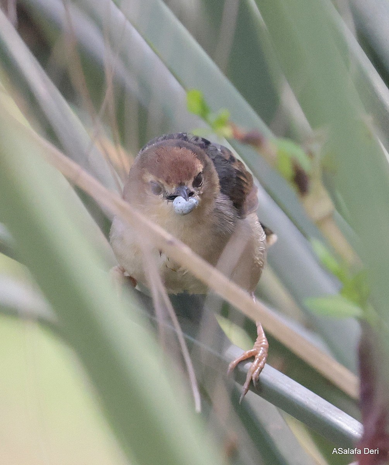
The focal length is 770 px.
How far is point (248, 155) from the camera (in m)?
0.150
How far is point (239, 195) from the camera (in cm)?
19.6
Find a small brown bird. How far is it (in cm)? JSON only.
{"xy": [197, 218], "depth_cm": 17.8}
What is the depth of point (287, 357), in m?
0.171
